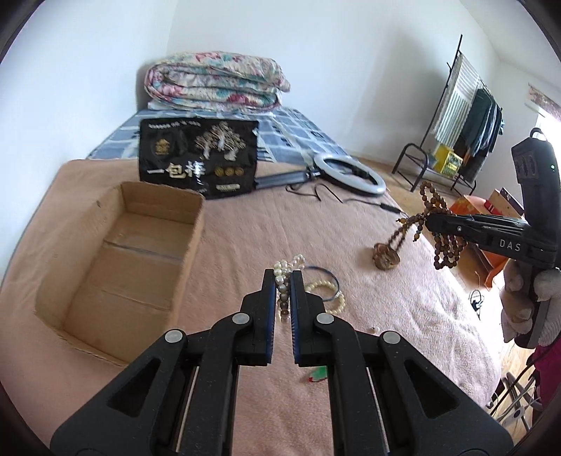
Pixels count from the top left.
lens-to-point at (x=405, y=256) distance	41.4 cm.
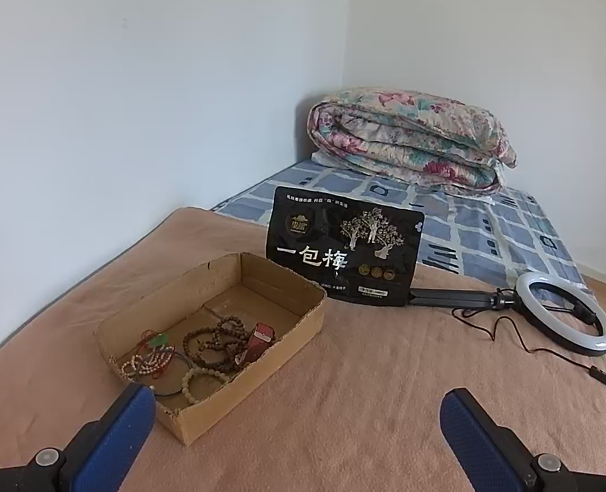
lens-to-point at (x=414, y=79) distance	139.8 cm.
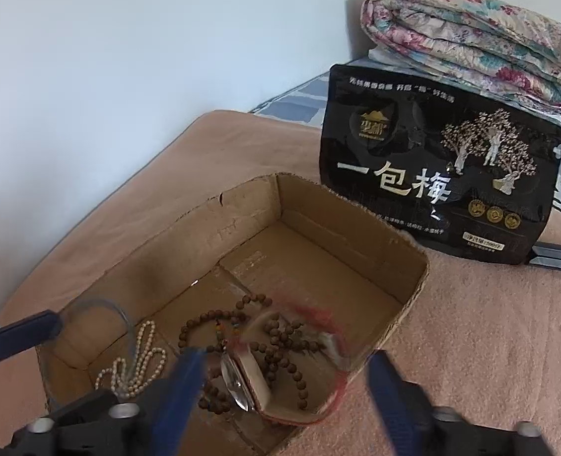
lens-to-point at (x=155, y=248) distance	23.0 cm.
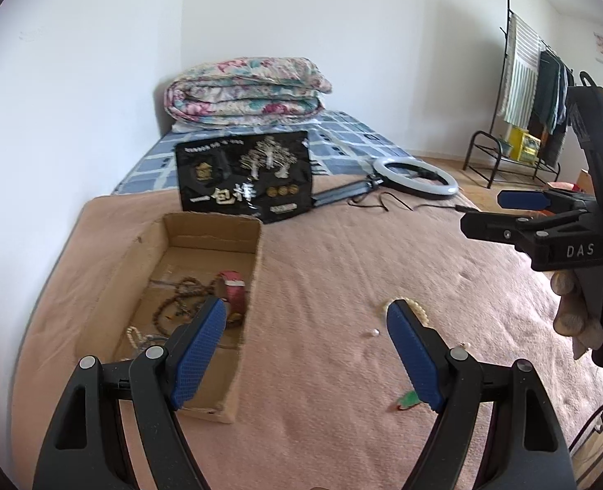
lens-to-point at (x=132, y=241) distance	37.7 cm.
